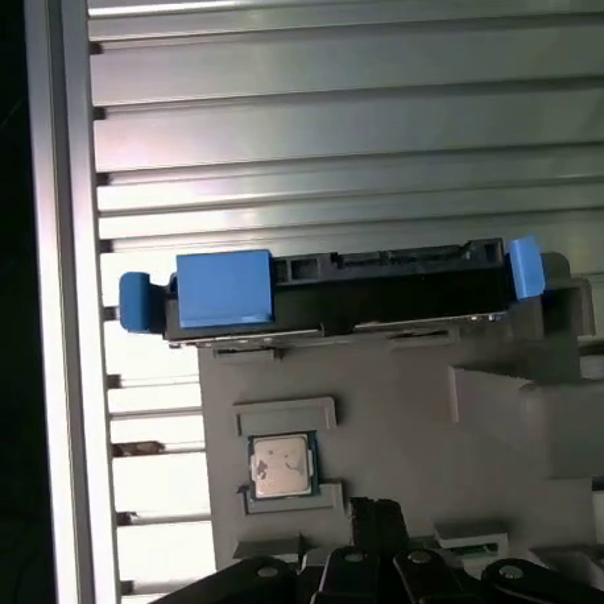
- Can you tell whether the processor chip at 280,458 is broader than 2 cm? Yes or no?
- Yes.
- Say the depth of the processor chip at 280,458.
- 287 mm.
